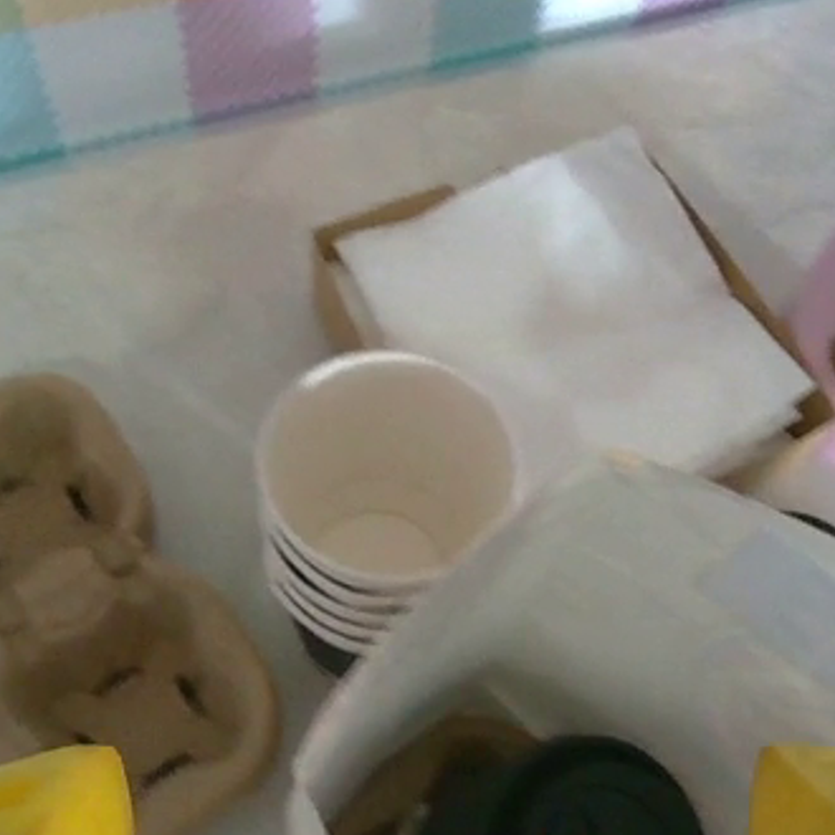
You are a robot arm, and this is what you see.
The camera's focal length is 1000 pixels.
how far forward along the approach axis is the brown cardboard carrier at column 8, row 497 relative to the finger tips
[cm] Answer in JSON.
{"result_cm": 34.1}
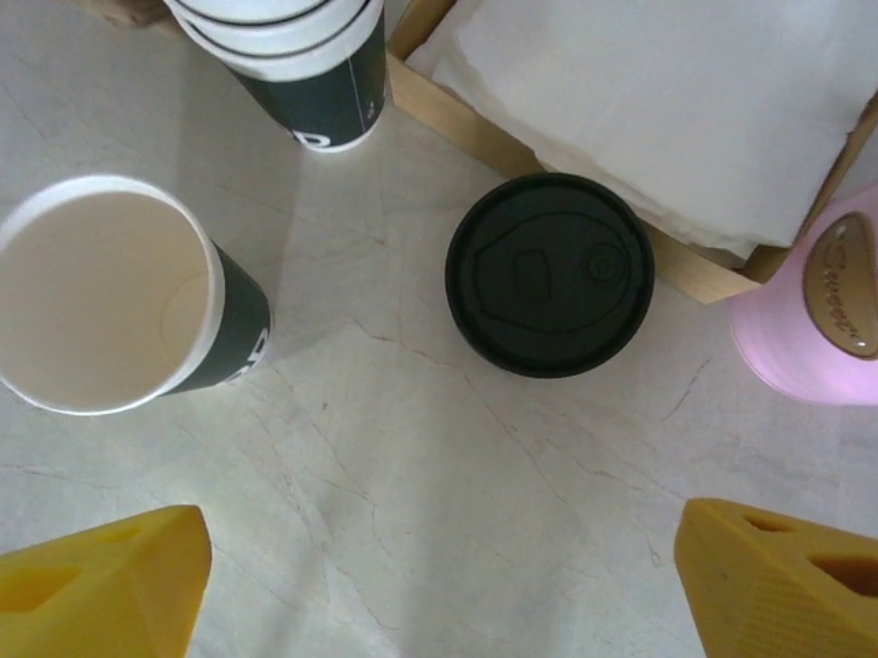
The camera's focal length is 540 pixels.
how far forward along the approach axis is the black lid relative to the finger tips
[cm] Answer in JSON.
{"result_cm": 14.1}
